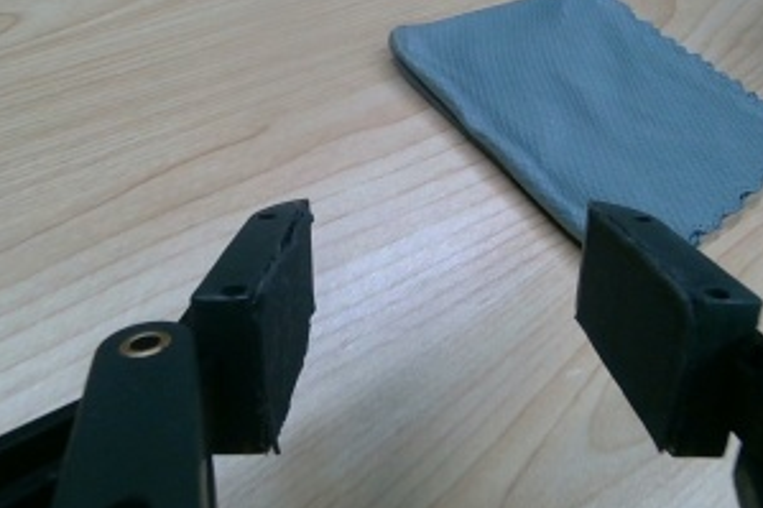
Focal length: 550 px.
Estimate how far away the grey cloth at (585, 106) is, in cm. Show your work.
True size ~ 12.4 cm
Opposite edges: (455, 17), (735, 210)
Size in pixels = sqrt((735 - 455)**2 + (210 - 17)**2) = 340 px
Distance from the camera = focal length * true size / size in pixels = 550 * 12.4 / 340 = 20.1 cm
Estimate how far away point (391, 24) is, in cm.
22.3
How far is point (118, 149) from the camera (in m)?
0.16
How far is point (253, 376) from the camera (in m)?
0.07
